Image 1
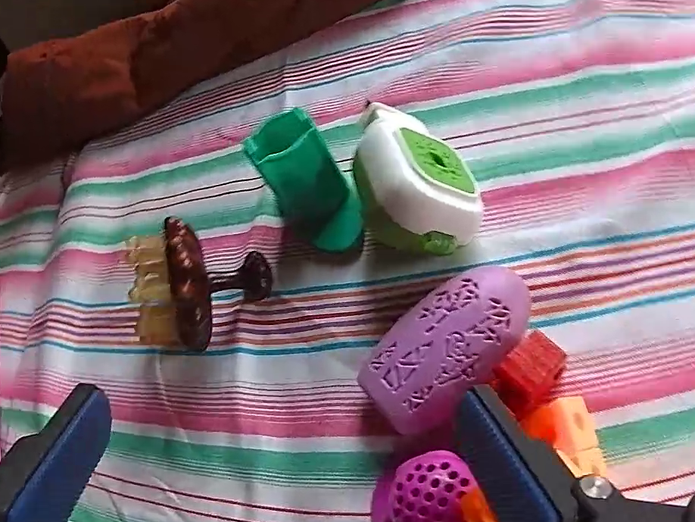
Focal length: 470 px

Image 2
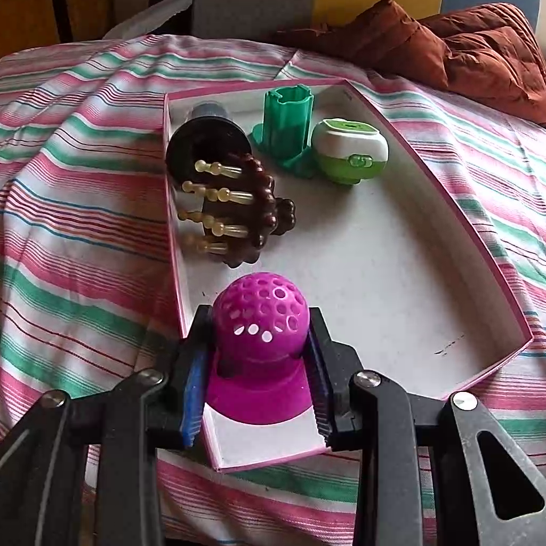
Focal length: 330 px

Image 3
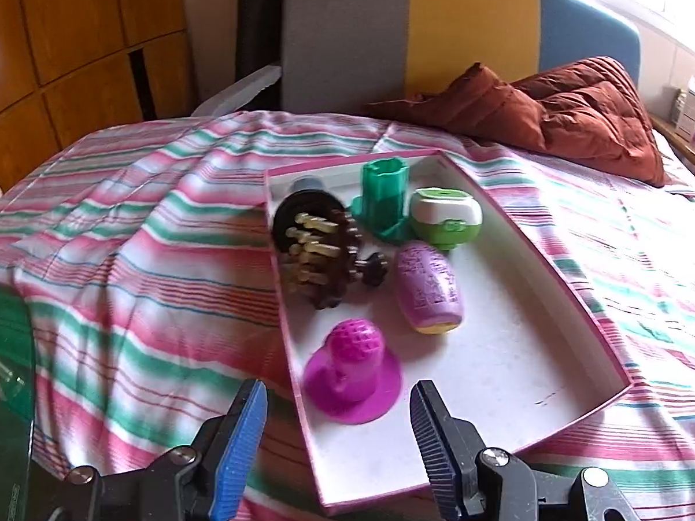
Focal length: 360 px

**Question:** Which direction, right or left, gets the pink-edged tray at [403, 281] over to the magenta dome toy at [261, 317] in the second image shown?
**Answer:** Left

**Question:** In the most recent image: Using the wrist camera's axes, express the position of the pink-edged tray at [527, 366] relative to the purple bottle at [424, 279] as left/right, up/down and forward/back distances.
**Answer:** 6.7 cm right, 5.5 cm down, 1.7 cm back

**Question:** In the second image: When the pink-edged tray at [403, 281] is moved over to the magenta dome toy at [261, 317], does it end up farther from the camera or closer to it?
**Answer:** Closer

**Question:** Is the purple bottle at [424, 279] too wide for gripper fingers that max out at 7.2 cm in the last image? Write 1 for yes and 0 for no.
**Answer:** 0

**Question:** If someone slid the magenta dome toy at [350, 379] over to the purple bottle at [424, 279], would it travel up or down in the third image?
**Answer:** Up

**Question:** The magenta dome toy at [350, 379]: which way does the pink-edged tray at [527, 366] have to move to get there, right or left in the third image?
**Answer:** Left

